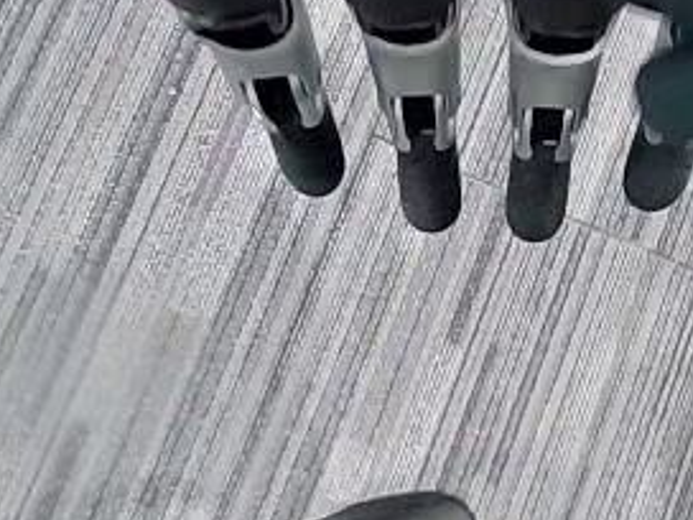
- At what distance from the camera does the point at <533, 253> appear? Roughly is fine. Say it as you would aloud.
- fifty-eight centimetres
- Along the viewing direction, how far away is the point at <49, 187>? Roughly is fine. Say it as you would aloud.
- sixty-one centimetres
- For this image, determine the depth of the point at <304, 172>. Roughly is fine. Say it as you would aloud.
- twenty centimetres
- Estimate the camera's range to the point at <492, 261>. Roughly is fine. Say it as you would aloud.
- fifty-eight centimetres
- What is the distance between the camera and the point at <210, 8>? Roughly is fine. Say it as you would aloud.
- twelve centimetres
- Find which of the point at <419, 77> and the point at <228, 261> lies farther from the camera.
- the point at <228, 261>
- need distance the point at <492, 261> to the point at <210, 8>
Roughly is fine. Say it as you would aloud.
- forty-seven centimetres
